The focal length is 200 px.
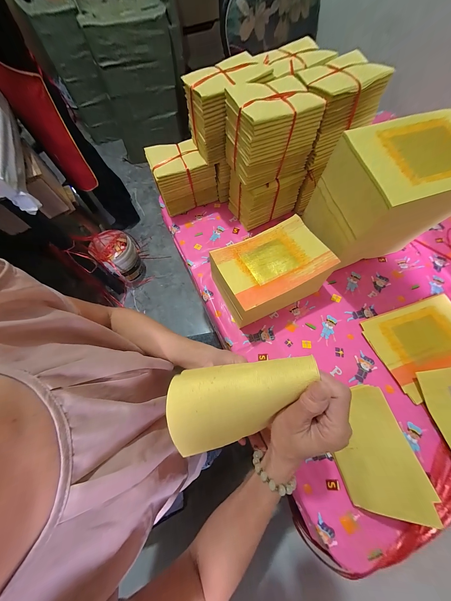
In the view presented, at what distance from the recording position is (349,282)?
51.7 centimetres

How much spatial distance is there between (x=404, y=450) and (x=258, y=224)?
568mm

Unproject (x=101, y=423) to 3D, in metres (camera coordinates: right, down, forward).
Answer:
(-0.118, 0.117, 0.187)

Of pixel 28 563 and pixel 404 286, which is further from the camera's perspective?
pixel 404 286

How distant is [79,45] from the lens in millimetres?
1384

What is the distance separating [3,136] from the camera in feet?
2.720

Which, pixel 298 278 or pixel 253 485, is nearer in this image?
pixel 253 485

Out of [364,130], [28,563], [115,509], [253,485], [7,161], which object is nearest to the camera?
[28,563]

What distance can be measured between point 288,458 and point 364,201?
1.287ft

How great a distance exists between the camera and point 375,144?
0.321m

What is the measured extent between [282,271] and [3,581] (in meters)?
0.453

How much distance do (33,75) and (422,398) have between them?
186.6cm

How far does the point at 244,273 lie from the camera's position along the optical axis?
41.8 cm

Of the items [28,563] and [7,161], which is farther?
[7,161]

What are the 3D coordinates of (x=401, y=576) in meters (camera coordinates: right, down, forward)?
(0.271, 0.426, 0.304)

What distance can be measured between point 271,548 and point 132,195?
84.29 inches

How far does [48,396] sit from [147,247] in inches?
59.56

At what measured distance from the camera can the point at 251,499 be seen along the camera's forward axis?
9.22 inches

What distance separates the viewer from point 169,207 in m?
0.589

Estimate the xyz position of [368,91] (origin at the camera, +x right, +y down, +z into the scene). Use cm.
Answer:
(28.7, -41.9, 39.5)

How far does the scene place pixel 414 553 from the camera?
12.46 inches

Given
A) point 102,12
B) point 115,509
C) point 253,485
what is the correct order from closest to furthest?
point 115,509 → point 253,485 → point 102,12

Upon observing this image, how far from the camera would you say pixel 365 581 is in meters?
0.322
